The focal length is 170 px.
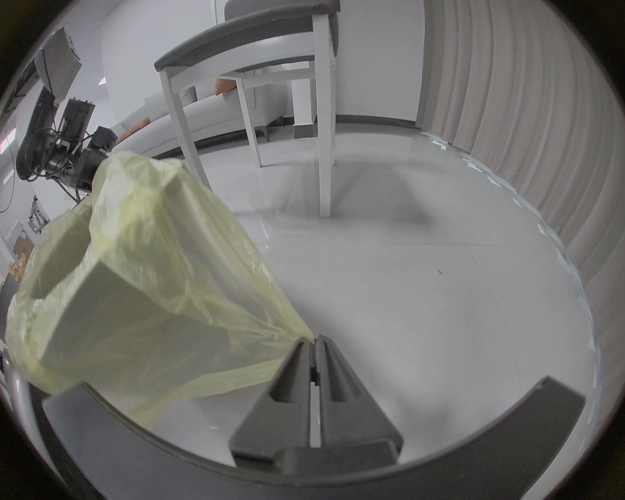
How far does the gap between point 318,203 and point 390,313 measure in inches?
13.35

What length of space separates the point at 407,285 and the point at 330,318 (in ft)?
0.508

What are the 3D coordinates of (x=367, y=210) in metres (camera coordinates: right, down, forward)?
(0.149, -0.106, 0.440)

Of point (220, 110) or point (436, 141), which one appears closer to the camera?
point (220, 110)

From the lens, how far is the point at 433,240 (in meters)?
0.355

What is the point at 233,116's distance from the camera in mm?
892

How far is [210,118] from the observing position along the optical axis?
88.0cm

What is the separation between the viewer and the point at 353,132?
1.178m

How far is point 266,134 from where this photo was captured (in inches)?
40.83

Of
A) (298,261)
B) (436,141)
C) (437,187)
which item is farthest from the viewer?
(436,141)

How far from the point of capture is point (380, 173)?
0.609 m

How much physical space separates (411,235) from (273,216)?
357 mm

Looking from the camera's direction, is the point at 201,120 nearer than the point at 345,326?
No

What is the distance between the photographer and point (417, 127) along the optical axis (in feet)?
4.898

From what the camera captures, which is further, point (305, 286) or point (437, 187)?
point (437, 187)

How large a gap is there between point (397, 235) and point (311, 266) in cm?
21.7

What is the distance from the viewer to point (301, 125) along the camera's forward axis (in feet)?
3.294

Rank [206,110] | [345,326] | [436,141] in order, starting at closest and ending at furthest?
[345,326], [206,110], [436,141]

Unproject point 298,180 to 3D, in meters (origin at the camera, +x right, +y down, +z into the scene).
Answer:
(-0.049, -0.247, 0.580)

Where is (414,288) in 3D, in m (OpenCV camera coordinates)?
(0.189, 0.071, 0.279)

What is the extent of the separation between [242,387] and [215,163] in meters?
1.088

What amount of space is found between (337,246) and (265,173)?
50.3 cm

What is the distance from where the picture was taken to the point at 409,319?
0.242 meters
